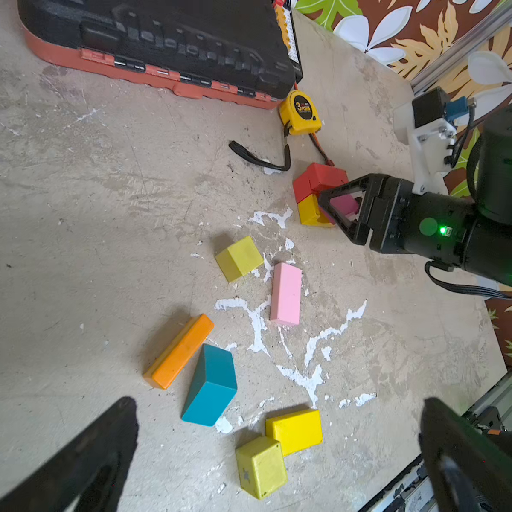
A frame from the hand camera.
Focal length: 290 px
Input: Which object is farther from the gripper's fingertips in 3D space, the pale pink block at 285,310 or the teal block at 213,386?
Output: the pale pink block
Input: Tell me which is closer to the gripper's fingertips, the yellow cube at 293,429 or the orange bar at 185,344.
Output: the orange bar
